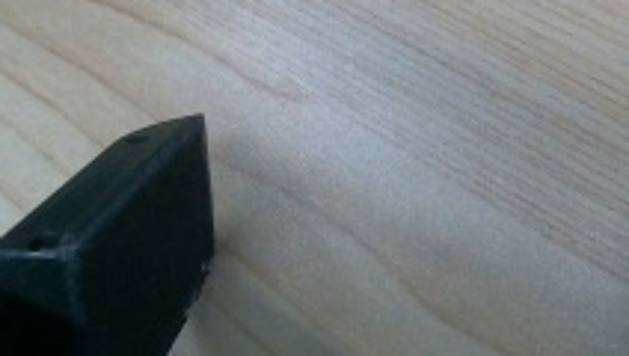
point <90, 212> depth (millimeters): 68
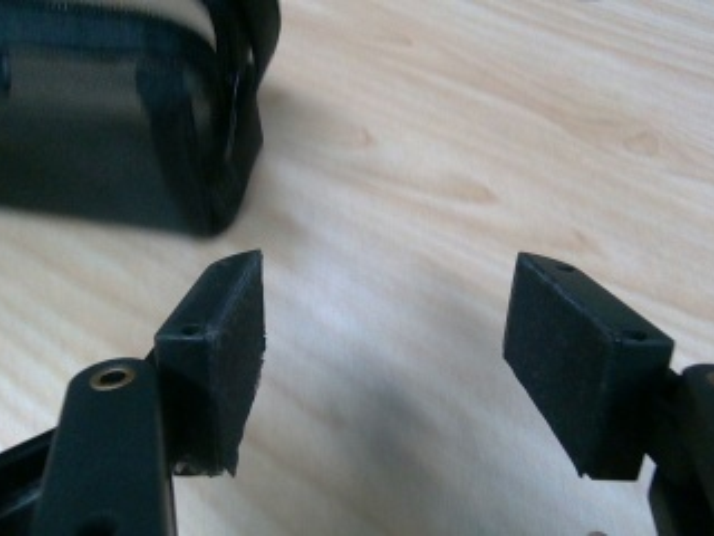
point <710, 74> depth (millimeters): 215
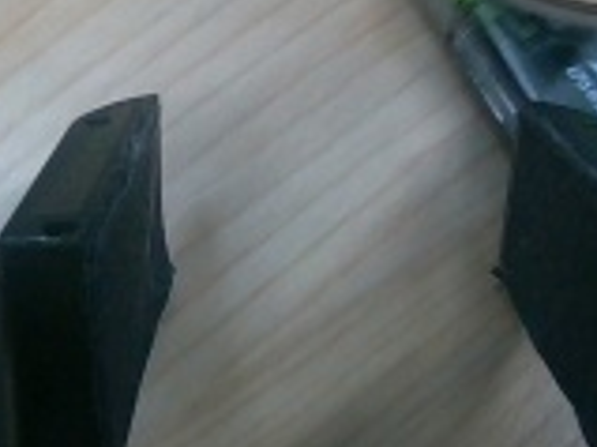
point <546, 415> depth (millimeters): 106
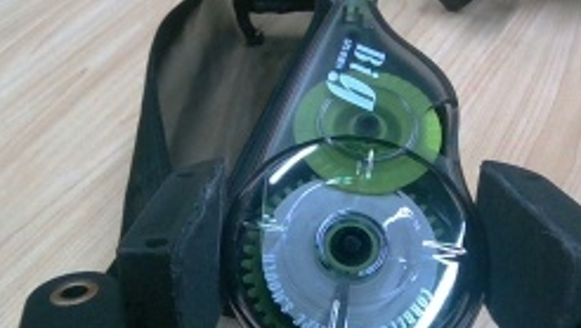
point <268, 53> depth (millimeters): 332
